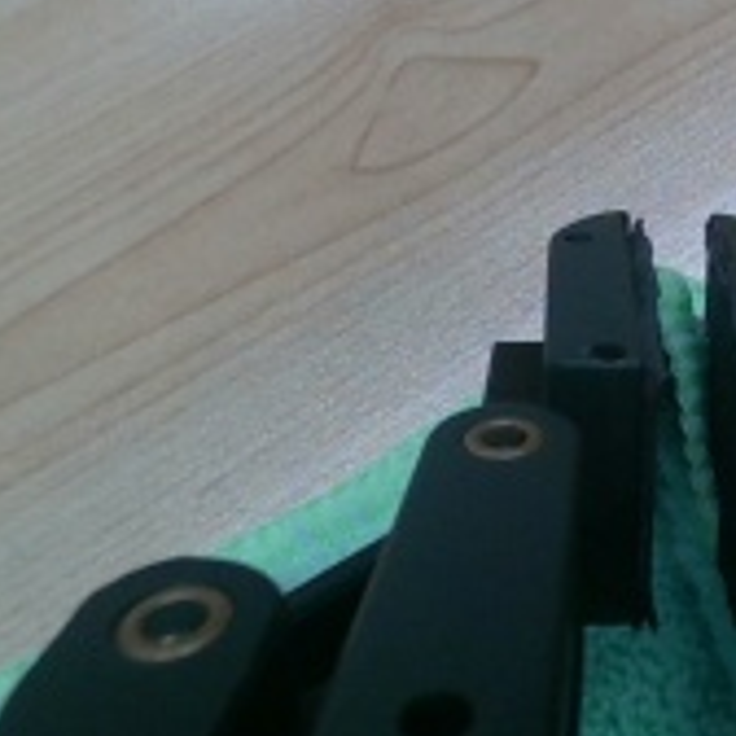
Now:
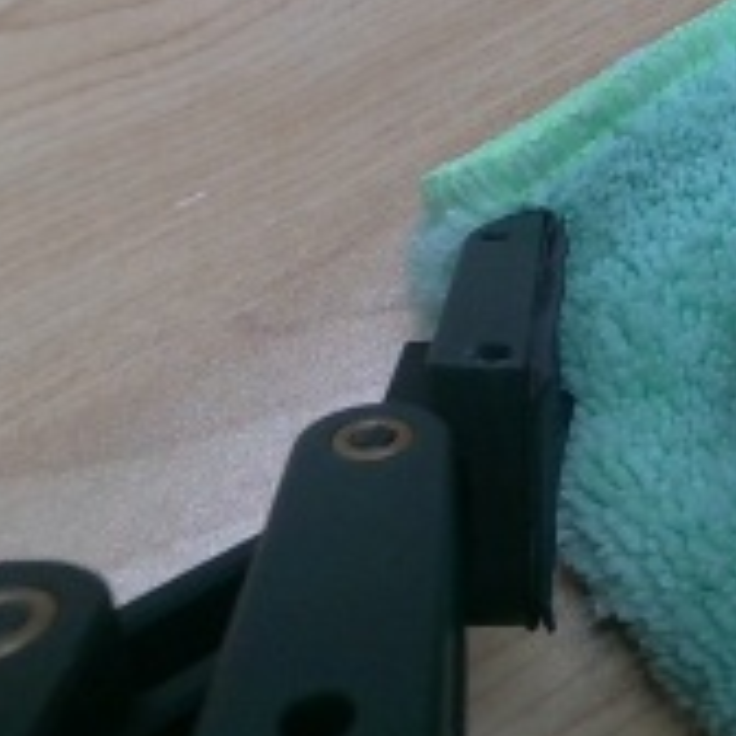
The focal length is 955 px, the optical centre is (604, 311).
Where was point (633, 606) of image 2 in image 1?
out of view
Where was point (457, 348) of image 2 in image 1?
on the gripper
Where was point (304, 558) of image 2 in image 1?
on the gripper
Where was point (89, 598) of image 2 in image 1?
on the gripper
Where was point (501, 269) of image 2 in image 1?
on the gripper
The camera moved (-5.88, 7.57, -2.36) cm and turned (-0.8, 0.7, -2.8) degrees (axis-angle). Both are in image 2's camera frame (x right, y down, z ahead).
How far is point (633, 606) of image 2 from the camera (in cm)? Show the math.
Match in image 1: out of view, so can't triangulate
Depth by eye ≈ 9.2 cm
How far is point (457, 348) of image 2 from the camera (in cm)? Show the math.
Match in image 1: it moves with the camera, so can't triangulate
Depth by eye ≈ 7.9 cm
